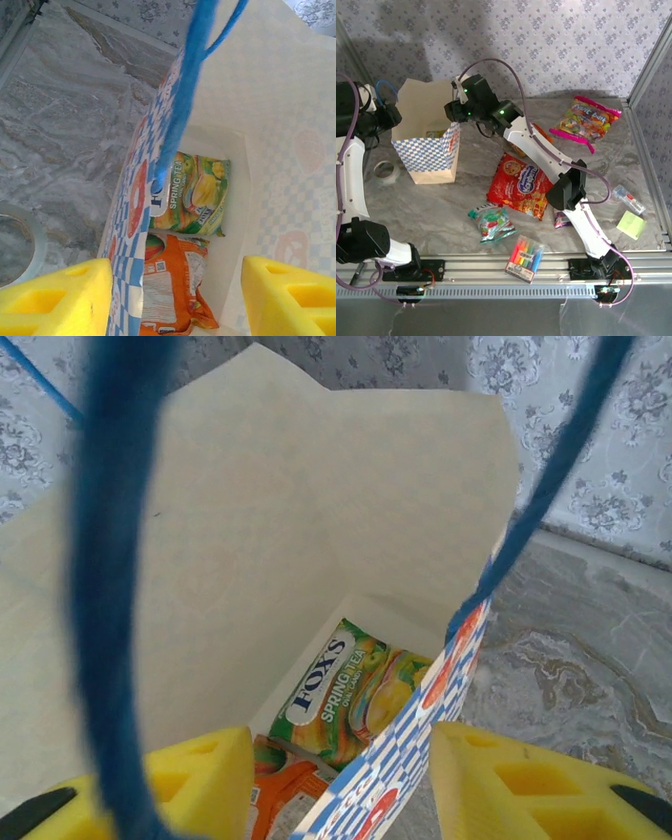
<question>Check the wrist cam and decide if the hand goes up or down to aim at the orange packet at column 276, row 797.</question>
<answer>down</answer>
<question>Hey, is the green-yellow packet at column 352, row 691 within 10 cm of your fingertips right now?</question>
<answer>No.</answer>
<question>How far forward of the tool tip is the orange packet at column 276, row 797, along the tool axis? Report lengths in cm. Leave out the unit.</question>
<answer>14.4</answer>
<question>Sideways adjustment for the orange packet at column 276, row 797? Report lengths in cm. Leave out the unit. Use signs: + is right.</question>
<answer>-4.8</answer>
